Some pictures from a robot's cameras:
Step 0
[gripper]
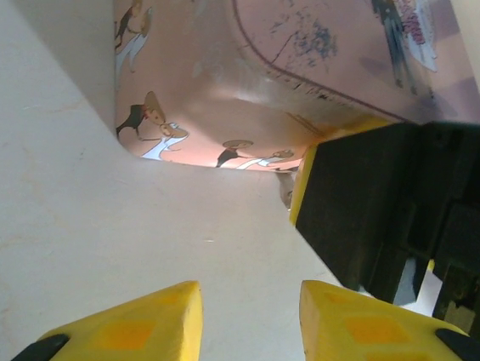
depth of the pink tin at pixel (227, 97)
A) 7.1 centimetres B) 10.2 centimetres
B) 10.2 centimetres
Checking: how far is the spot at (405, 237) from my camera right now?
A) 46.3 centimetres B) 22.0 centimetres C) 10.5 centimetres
C) 10.5 centimetres
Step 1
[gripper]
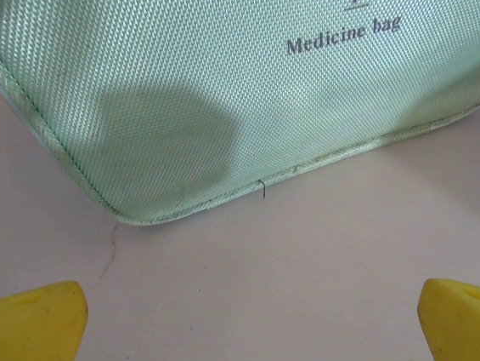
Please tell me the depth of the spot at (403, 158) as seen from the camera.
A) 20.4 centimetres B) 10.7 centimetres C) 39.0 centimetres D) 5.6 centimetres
A) 20.4 centimetres
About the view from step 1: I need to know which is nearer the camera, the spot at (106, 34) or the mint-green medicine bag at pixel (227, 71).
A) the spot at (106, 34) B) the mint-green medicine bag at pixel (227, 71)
A) the spot at (106, 34)
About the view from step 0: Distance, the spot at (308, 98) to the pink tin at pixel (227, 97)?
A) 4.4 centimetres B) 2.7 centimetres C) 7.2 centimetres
B) 2.7 centimetres
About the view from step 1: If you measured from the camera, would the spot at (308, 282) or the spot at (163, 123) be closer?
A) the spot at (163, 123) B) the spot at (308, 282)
A) the spot at (163, 123)
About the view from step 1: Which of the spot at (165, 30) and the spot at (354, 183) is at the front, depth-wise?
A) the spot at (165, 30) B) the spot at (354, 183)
A) the spot at (165, 30)
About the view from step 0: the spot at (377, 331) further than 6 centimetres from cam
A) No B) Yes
B) Yes
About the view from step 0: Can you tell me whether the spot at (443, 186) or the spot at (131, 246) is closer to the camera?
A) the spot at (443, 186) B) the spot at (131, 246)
A) the spot at (443, 186)
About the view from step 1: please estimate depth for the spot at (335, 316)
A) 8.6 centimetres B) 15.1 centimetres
B) 15.1 centimetres
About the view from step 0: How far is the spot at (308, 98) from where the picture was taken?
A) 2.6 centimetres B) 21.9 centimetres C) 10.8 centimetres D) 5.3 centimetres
C) 10.8 centimetres
